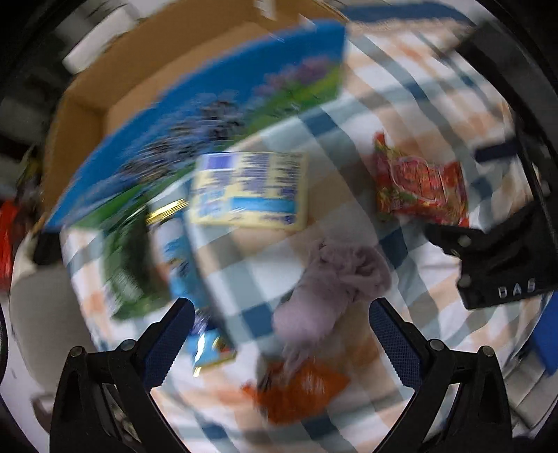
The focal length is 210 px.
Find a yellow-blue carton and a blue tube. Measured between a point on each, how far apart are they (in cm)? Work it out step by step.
Yellow-blue carton: at (251, 190), depth ~ 19.1 cm
Blue tube: at (181, 258), depth ~ 20.3 cm
Difference in the image plane ~ 9.9 cm
Depth difference = 20.3 - 19.1 = 1.2 cm
Distance = sqrt(difference in the image plane**2 + depth difference**2) = sqrt(9.9**2 + 1.2**2) = 10.0 cm
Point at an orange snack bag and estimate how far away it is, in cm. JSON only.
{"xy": [299, 390], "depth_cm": 15.5}
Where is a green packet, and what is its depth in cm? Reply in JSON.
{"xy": [130, 268], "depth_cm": 18.1}
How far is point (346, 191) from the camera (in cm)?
18.6
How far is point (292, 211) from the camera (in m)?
0.190
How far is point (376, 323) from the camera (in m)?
0.098
